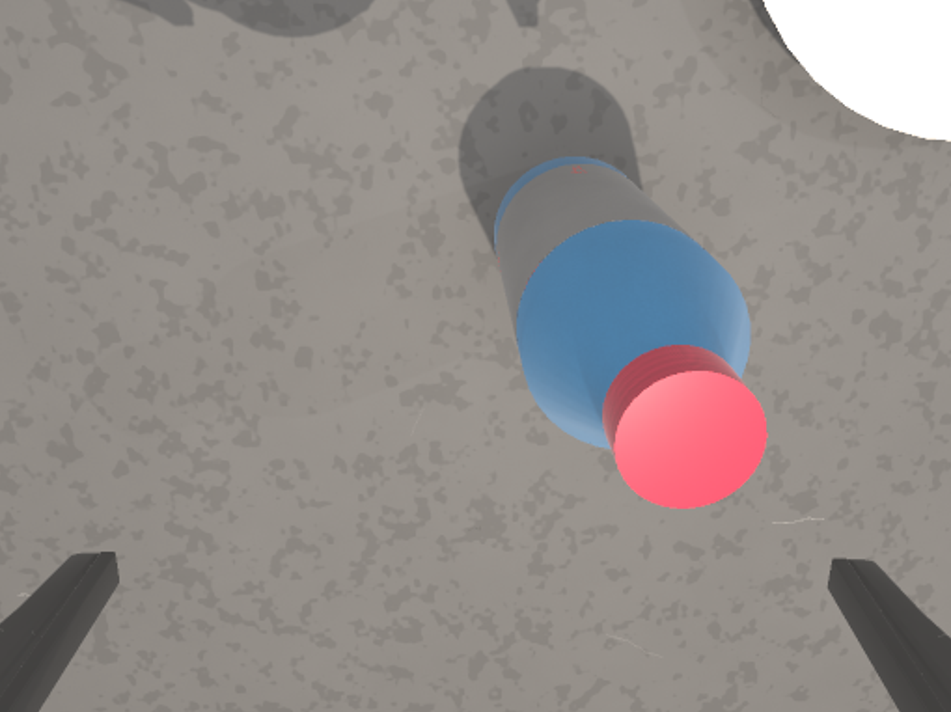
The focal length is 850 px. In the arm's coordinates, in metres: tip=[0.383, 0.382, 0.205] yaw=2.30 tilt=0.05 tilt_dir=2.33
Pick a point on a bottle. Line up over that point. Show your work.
Bottle: at (629, 332)
Where the gripper would land: (451, 201)
Offset right in the picture ~ 0.037 m
Offset up in the picture ~ 0.002 m
Picture right, in the arm's axes = (cos(yaw), sin(yaw)) = (cos(2.30), sin(2.30)) = (-0.666, 0.746)
Picture up, in the arm's axes = (-sin(yaw), cos(yaw)) = (-0.746, -0.666)
Move = offset right * picture right + offset up * picture up = 0.037 * (-0.666, 0.746) + 0.002 * (-0.746, -0.666) = (-0.026, 0.026) m
Target = tip + move = (0.383, 0.382) + (-0.026, 0.026) = (0.357, 0.408) m
Distance to move = sqrt((-0.026)**2 + 0.026**2) = 0.037 m
Lined up already (within 0.02 m)? 0.037 >= 0.02, so no
